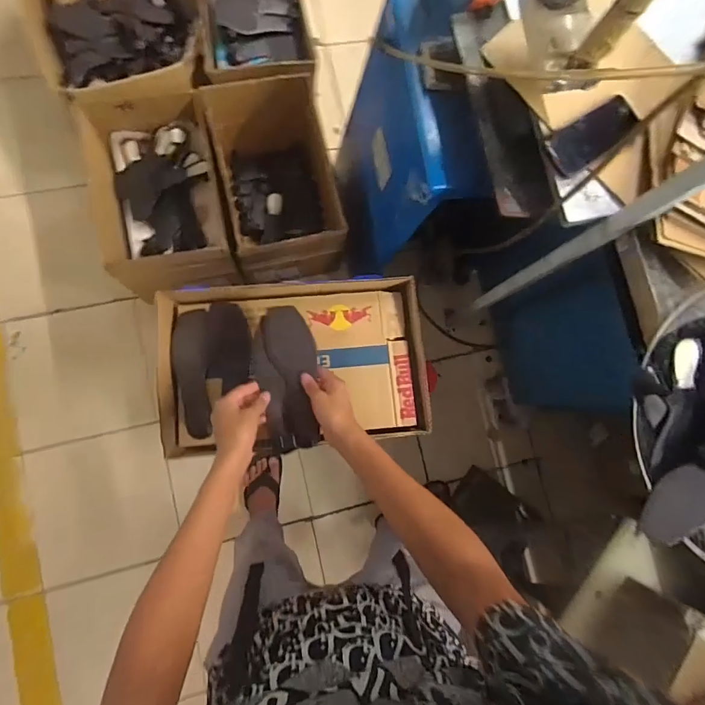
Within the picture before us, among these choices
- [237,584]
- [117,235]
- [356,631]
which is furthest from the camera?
[117,235]

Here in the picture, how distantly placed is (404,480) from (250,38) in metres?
1.31

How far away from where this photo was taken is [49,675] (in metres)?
1.18

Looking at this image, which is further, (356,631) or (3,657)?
(3,657)

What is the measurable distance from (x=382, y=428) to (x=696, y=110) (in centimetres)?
68.3

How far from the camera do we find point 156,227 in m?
1.30

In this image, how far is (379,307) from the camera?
2.729ft

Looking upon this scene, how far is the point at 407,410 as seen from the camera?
791 millimetres

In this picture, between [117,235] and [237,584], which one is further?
[117,235]

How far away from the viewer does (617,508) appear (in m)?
1.35

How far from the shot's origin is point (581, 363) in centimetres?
135.1

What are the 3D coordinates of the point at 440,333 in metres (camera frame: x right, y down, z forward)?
(0.316, -0.068, 1.574)

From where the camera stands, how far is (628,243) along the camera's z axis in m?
0.73

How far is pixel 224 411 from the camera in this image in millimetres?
620

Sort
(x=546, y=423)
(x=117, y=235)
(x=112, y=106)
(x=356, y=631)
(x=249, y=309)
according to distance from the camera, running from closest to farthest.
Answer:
(x=356, y=631)
(x=249, y=309)
(x=112, y=106)
(x=117, y=235)
(x=546, y=423)

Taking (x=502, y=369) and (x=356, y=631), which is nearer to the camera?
(x=356, y=631)

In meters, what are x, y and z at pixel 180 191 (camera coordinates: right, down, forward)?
(-0.505, -0.473, 1.282)

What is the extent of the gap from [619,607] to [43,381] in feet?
5.04

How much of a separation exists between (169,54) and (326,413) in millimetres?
1288

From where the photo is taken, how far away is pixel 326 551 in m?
1.36

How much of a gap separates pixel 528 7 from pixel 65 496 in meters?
1.54

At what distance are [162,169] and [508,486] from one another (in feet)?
4.85

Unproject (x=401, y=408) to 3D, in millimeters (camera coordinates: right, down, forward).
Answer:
(88, 102, 793)
